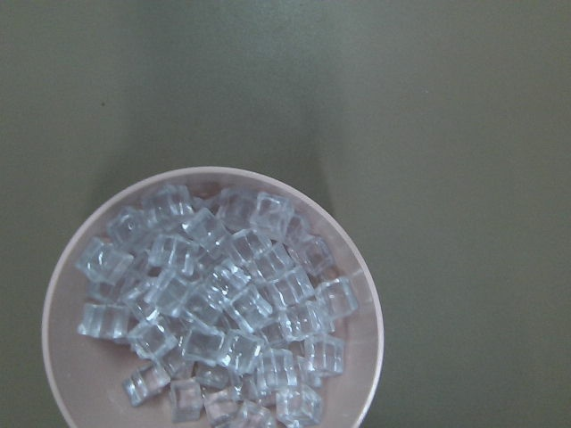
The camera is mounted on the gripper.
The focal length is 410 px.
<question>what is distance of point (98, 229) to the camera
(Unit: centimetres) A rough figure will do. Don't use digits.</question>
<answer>twenty-five centimetres</answer>
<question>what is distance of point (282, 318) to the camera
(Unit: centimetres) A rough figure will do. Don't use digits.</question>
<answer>twenty-eight centimetres</answer>
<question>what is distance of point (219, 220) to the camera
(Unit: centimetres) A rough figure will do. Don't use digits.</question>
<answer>twenty-seven centimetres</answer>
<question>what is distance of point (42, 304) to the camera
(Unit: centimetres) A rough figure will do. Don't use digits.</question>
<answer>thirty-four centimetres</answer>
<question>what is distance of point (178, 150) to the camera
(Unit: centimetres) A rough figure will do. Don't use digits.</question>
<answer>thirty-three centimetres</answer>
